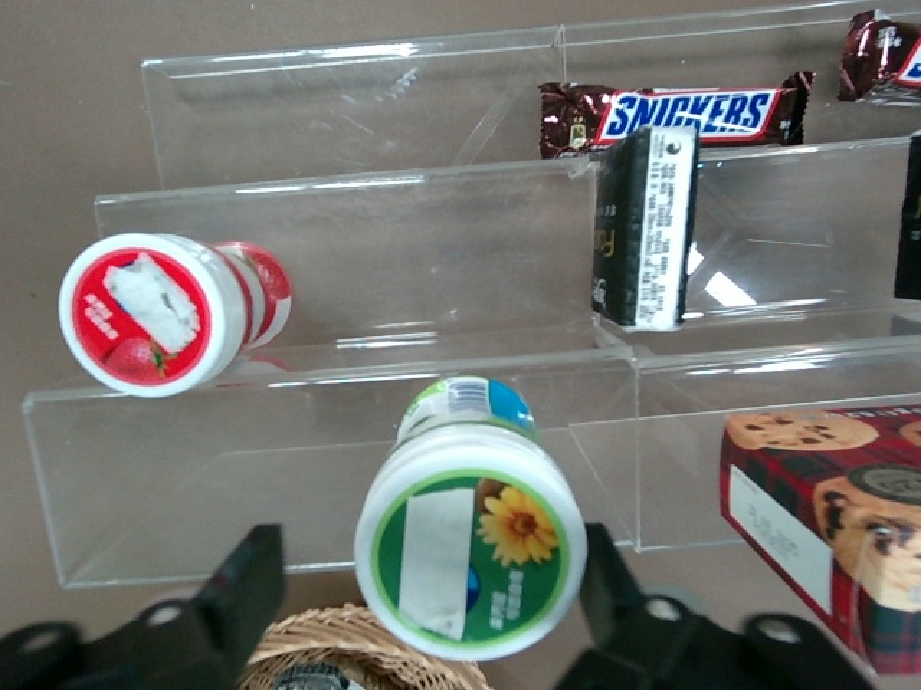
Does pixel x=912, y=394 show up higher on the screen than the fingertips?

yes

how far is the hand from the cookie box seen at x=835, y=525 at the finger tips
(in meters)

0.106

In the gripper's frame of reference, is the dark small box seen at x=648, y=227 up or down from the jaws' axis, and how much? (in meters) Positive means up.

0.090

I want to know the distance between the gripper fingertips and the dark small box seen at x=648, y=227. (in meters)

0.133

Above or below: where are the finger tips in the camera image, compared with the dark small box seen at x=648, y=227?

below

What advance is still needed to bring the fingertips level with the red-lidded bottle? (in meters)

0.032

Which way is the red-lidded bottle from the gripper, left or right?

left

